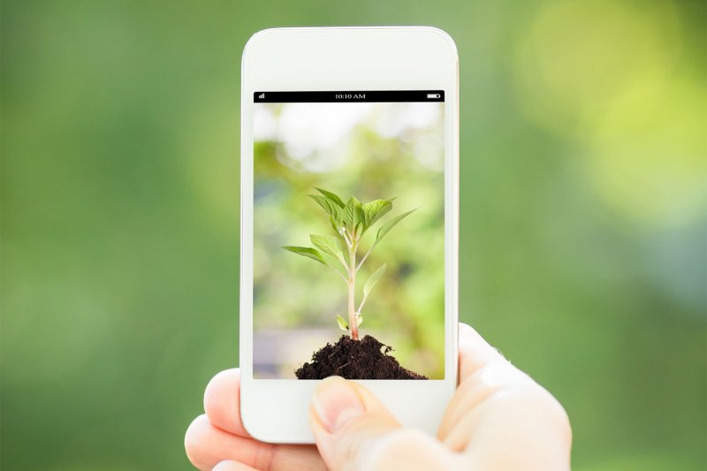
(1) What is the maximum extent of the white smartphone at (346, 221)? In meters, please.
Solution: About 0.114 meters.
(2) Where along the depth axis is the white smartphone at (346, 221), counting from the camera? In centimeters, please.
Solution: About 28.0 centimeters.
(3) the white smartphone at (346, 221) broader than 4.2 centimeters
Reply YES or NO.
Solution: YES.
